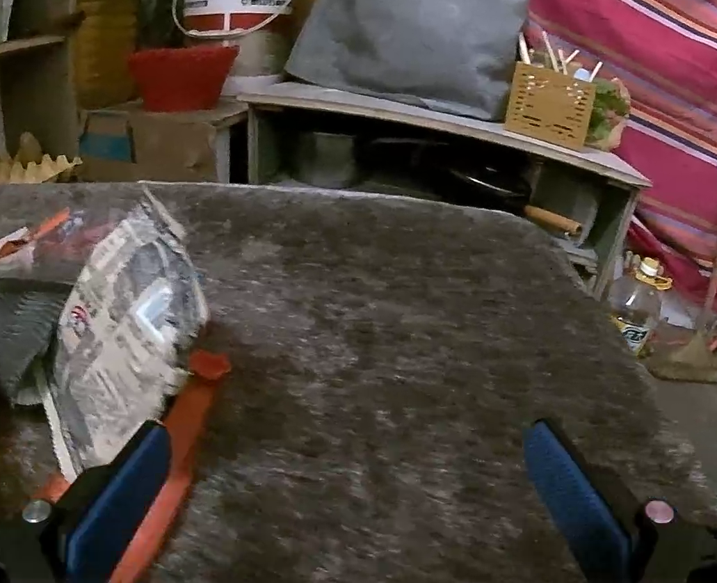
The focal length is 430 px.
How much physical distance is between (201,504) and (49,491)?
0.236ft

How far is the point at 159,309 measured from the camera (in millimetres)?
150

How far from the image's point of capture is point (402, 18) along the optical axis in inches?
26.65

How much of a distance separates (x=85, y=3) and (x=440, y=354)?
94.5 centimetres

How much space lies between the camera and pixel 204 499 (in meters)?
0.158

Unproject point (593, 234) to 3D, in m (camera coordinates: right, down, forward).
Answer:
(0.468, -0.113, 0.755)

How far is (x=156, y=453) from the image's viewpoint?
9.6cm

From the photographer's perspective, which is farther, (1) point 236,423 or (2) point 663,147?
(2) point 663,147

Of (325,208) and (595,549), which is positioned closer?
(595,549)

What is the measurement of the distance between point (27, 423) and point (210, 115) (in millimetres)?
647

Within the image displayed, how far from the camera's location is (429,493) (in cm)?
17.4

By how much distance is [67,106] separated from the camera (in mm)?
631

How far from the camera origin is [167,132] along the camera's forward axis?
25.71 inches

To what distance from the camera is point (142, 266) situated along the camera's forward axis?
15.8 centimetres

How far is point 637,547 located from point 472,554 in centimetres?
11.0

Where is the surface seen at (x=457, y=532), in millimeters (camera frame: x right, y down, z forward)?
(43, 102, 158)

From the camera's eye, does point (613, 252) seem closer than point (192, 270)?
No

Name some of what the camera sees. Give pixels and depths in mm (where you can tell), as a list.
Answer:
- orange wrapper (178, 444)
- silver printed bag (129, 333): 153 mm
